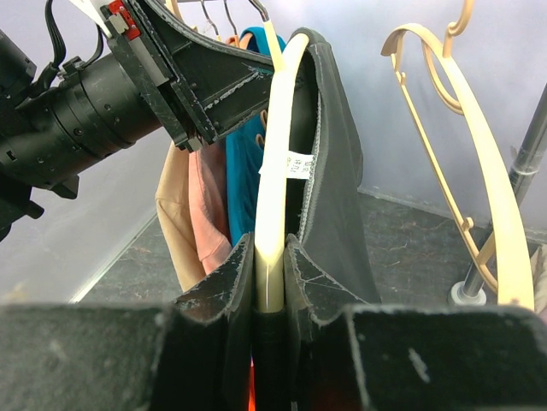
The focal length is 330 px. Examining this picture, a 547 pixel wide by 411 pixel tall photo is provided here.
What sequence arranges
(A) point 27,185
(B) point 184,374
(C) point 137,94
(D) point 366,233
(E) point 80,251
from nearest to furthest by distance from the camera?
(B) point 184,374, (C) point 137,94, (A) point 27,185, (D) point 366,233, (E) point 80,251

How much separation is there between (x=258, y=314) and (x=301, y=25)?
23.93 inches

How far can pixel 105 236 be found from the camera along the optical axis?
89.3cm

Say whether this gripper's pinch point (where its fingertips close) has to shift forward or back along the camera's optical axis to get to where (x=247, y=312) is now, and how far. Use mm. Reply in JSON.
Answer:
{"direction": "back", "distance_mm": 62}

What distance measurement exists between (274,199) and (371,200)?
71.0 cm

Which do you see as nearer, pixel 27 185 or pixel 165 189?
pixel 27 185

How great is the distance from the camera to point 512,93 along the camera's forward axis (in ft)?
1.61

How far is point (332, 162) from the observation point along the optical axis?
215mm

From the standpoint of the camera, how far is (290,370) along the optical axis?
95 mm

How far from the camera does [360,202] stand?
805 mm

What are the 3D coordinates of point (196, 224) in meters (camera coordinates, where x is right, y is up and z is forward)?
(-0.078, -0.018, 0.336)

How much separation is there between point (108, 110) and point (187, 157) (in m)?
0.14

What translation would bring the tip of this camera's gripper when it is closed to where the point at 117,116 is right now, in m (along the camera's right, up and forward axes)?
(-0.098, 0.074, 0.063)

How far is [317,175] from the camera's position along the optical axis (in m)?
0.20

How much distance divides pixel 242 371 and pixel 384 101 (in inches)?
24.67

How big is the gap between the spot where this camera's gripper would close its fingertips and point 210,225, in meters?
0.20

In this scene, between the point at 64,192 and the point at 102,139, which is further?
the point at 64,192

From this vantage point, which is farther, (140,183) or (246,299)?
(140,183)

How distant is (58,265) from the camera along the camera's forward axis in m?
0.81

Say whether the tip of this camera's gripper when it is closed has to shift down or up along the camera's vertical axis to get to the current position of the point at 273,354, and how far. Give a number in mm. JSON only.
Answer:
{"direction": "down", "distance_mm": 28}

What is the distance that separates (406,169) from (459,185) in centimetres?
10.6

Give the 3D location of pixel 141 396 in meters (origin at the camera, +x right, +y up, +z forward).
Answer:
(-0.012, -0.017, 0.029)

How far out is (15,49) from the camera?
0.19 meters

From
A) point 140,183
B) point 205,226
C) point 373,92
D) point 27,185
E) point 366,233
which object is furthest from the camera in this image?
point 140,183

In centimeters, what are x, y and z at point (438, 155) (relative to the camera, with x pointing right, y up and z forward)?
(31.7, 9.8, 63.8)

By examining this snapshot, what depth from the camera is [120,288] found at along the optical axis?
790 mm
